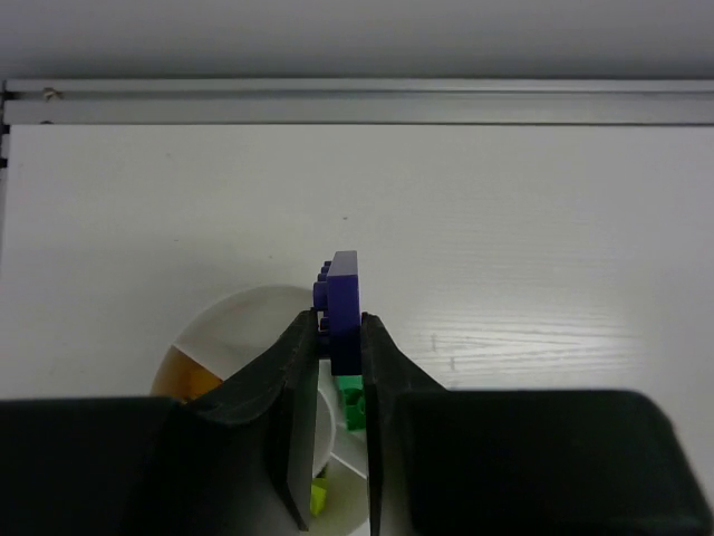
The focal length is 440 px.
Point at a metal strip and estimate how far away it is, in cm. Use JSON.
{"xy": [40, 101], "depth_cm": 35.3}
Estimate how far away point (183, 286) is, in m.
0.34
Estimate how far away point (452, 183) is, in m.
0.35
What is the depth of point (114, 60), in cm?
34.8
